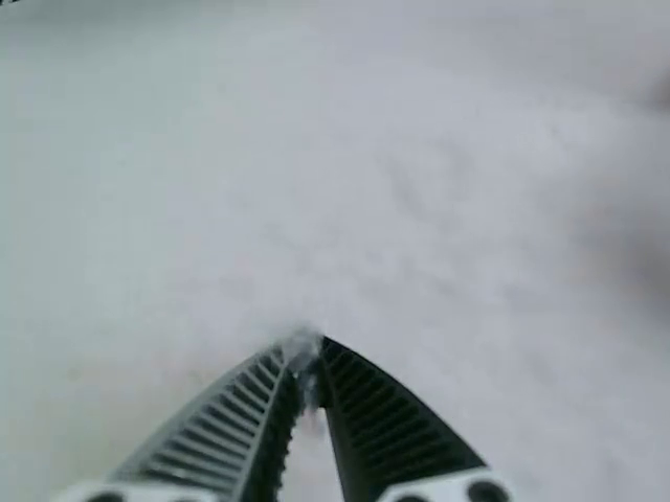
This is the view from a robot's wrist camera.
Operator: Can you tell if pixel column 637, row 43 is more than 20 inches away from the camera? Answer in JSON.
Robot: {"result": false}
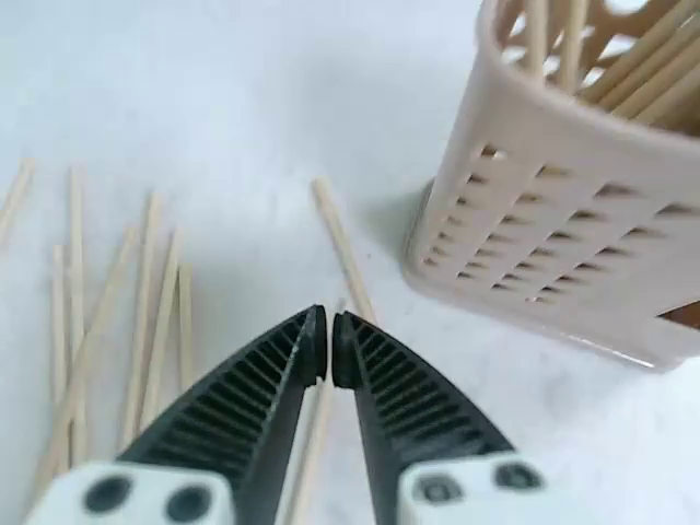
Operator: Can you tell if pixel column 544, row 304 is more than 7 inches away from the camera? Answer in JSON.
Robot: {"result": true}
